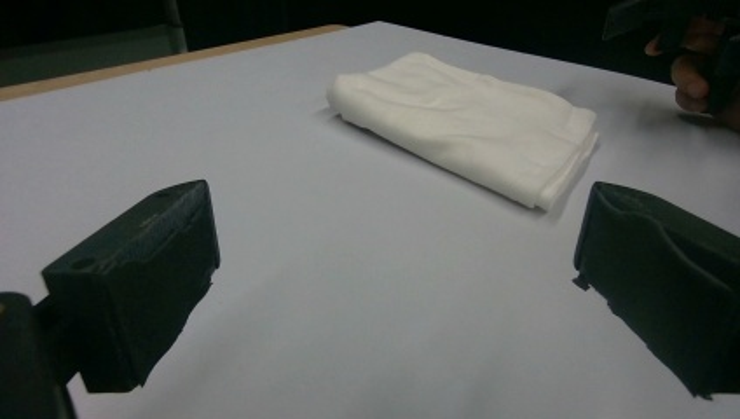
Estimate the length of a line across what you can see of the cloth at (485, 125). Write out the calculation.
True size ≈ 18.8 cm
Edge pixels: (368, 72), (578, 167)
Apparent size = sqrt((578 - 368)^2 + (167 - 72)^2) = 230 px
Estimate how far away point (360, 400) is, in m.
0.130
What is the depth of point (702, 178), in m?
0.276
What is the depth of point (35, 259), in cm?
17.1
